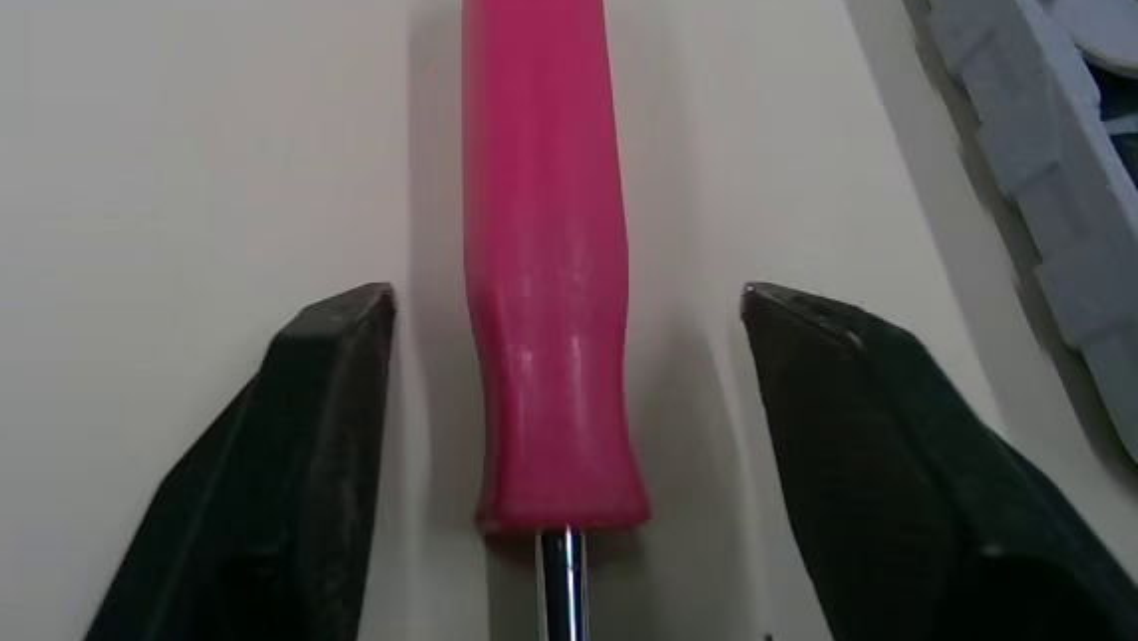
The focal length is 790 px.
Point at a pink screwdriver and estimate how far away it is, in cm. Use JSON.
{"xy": [540, 213], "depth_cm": 9.4}
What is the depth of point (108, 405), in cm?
9.2
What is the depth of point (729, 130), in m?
0.126
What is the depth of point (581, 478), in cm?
8.4
